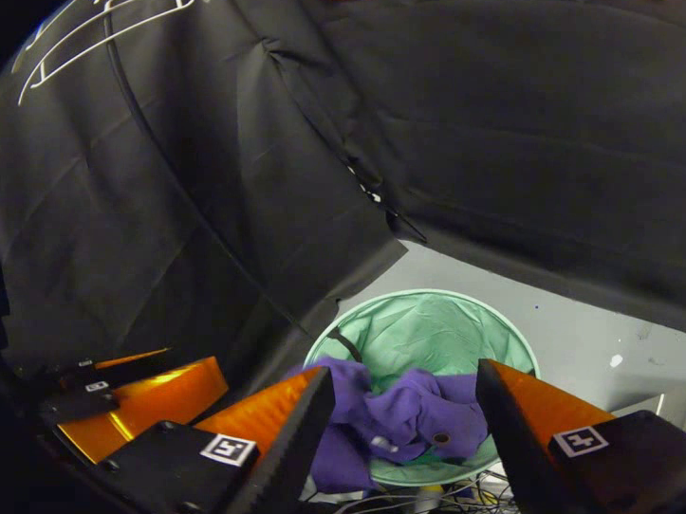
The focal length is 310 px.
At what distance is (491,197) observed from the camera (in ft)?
2.286

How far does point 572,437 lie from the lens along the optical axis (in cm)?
5.3

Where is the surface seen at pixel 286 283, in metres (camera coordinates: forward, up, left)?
(1.013, -0.100, 0.194)

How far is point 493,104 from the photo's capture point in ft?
1.649

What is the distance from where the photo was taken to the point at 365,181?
0.988m

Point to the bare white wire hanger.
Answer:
[100, 27]

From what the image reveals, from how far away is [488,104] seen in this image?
51.0 centimetres

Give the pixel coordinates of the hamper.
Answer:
(432, 330)

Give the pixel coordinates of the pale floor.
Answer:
(593,340)

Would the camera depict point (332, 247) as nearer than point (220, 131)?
No

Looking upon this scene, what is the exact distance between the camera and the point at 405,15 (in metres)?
0.443

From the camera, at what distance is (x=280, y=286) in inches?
39.66

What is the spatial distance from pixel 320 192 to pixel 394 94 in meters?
0.415

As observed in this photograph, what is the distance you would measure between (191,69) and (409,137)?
0.655m

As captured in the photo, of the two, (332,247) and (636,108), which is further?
(332,247)

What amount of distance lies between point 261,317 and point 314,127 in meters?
0.710

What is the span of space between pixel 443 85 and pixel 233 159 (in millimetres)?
597

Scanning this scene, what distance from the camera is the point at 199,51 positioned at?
582 mm

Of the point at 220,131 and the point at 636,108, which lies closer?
the point at 636,108

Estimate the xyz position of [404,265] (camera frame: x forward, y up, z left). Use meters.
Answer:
(1.011, -0.032, -0.207)

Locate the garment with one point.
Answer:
(403,416)
